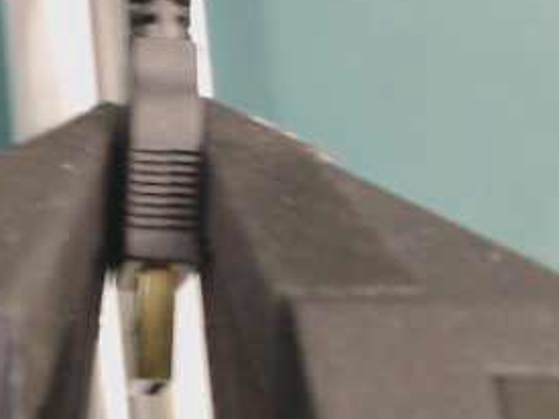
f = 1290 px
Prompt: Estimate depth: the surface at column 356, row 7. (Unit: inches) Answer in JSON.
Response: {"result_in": 9.0}

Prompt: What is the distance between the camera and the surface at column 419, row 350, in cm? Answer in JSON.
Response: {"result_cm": 7.8}

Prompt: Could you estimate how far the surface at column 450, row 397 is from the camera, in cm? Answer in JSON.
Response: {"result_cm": 7.5}

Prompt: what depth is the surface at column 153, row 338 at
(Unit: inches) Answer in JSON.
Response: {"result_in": 5.8}

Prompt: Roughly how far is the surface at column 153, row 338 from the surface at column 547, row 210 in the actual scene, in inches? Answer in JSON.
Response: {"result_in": 4.1}

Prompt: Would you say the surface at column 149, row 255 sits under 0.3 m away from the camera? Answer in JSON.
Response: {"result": true}

